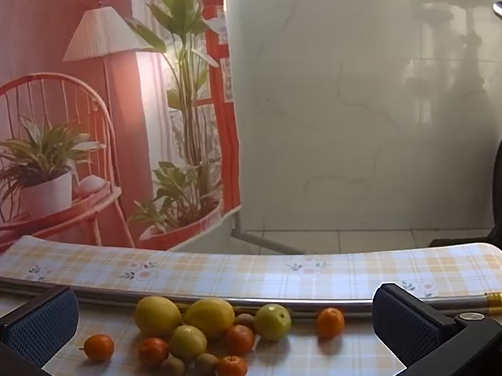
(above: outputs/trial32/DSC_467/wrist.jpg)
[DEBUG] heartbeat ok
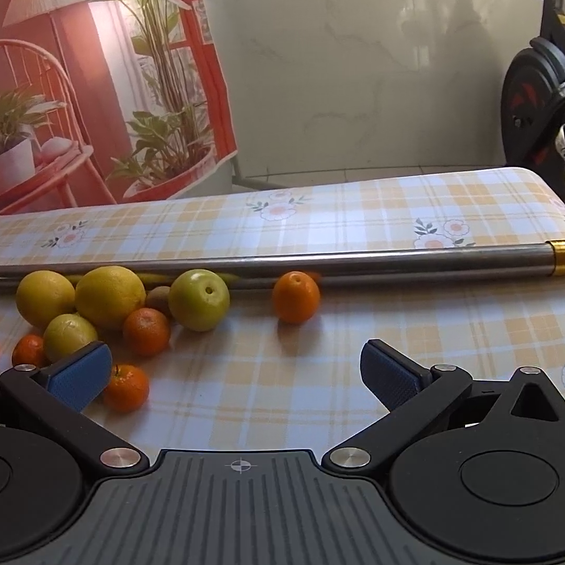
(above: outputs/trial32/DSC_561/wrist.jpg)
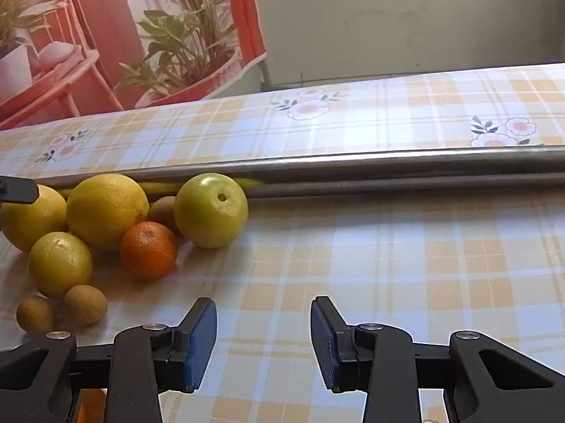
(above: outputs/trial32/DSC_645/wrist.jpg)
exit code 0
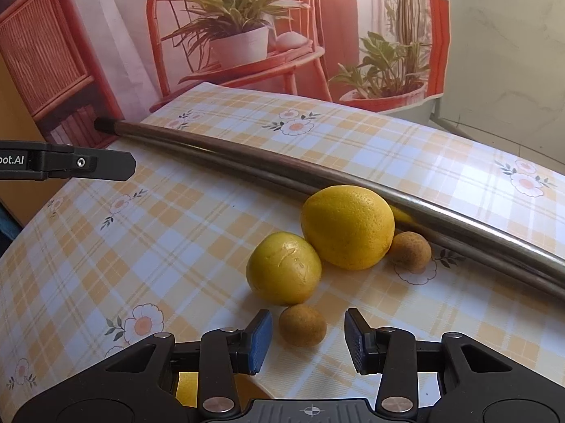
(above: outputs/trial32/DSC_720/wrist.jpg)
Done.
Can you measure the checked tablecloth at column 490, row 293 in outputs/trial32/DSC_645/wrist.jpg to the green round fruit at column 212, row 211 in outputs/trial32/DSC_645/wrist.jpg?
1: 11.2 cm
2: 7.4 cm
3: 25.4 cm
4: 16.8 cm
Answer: 4
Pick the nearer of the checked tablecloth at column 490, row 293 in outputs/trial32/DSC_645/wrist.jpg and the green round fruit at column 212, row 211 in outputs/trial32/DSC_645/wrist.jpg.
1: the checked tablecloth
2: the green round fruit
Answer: 1
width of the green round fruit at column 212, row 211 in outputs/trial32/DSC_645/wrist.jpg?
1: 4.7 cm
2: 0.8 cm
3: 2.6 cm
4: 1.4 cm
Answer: 1
